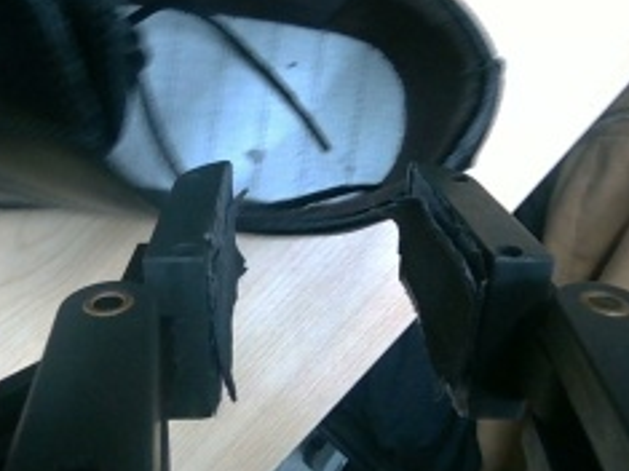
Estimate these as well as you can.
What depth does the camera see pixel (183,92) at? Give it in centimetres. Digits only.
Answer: 19.4
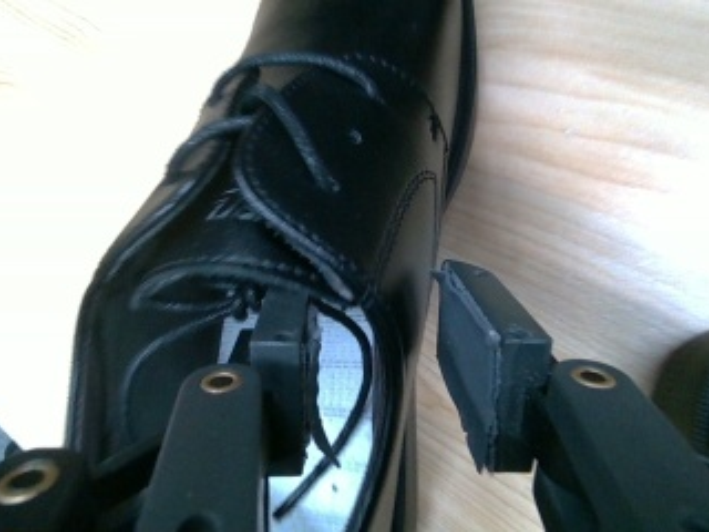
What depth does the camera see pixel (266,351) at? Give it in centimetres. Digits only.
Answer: 7.2
